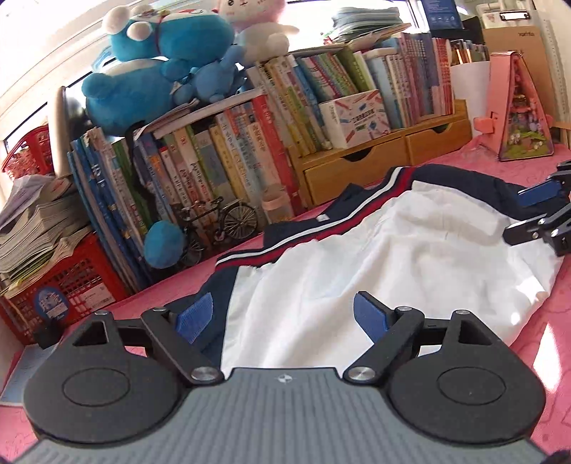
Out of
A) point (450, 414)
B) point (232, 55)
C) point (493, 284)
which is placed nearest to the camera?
point (450, 414)

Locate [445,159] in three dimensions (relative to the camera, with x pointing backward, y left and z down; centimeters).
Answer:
(-50.9, -36.2, -16.3)

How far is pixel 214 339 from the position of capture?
0.229 m

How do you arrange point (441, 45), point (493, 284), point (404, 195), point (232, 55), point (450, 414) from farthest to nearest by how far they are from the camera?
point (441, 45), point (232, 55), point (404, 195), point (493, 284), point (450, 414)

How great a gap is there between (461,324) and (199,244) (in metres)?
0.441

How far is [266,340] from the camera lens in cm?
20.7

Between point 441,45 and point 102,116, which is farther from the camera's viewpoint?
point 441,45

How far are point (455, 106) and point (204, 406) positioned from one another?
770 millimetres

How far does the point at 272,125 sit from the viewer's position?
0.427m

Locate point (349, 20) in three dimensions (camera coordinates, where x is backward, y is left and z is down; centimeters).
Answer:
(-46.2, -15.0, -48.9)

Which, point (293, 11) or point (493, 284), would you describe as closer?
point (493, 284)

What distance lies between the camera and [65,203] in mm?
345

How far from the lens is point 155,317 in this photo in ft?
0.292

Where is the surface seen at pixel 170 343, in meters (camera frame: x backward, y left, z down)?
(-0.072, 0.035, 0.035)

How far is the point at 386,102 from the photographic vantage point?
1.676 ft

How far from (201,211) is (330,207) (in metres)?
0.227

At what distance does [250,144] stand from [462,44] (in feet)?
1.967

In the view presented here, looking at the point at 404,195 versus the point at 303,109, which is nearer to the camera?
the point at 404,195

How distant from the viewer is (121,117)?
35.6 centimetres

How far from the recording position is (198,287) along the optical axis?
0.381 m

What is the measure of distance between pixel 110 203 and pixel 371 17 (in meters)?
0.683

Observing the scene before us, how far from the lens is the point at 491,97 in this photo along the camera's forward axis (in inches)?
16.36

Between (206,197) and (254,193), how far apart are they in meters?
0.091
